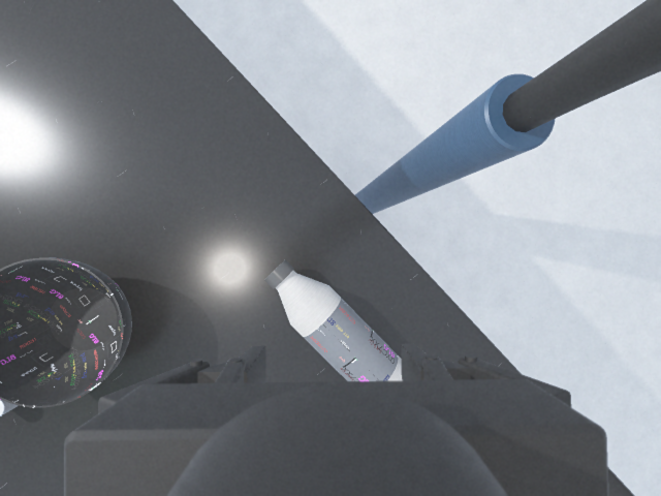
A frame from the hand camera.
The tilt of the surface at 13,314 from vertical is 35°.
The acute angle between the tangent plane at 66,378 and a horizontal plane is 57°.
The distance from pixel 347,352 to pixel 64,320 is 0.287 m.
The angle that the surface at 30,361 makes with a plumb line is 36°.
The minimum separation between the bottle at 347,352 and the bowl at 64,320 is 0.126 m.
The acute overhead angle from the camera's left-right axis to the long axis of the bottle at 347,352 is 46°.
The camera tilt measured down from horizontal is 83°.
